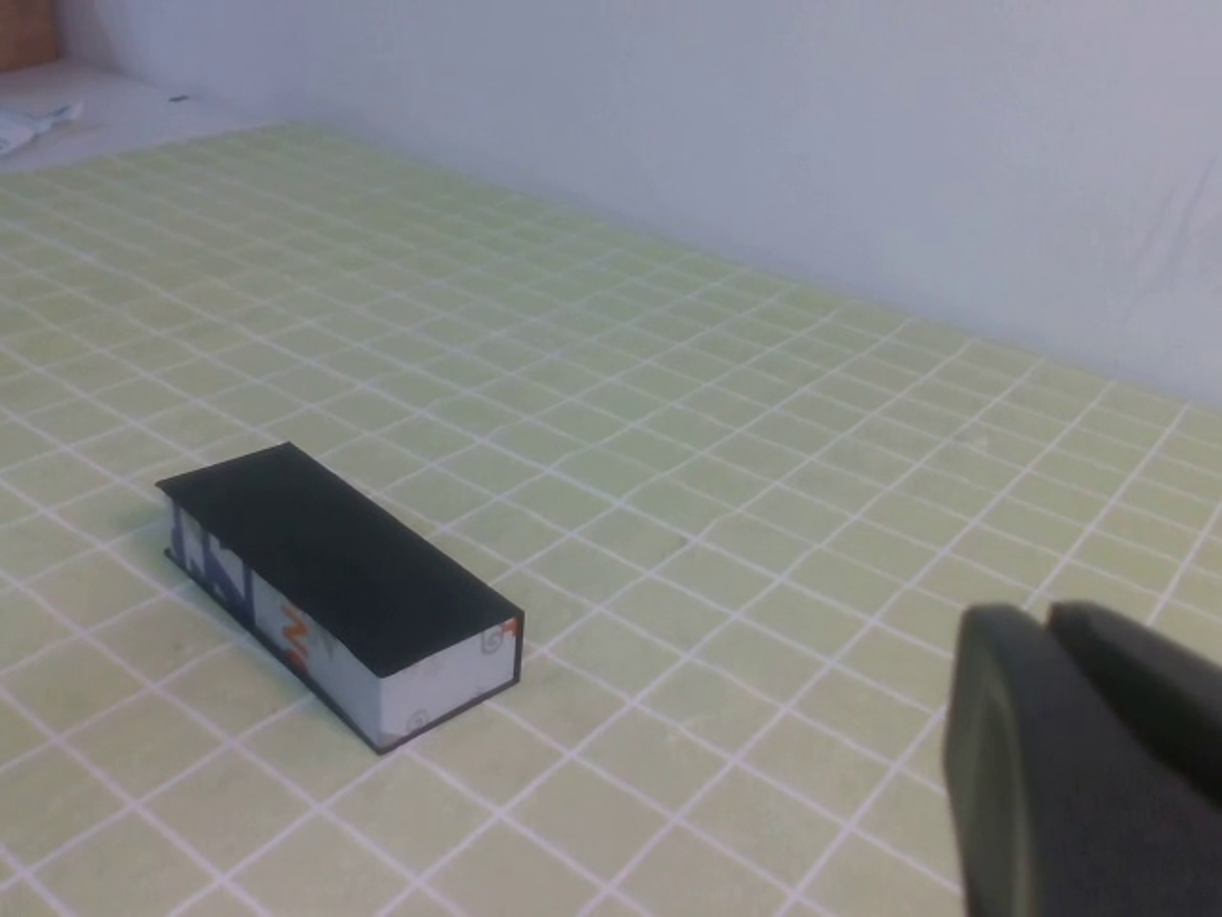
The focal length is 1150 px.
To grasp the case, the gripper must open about three inches.
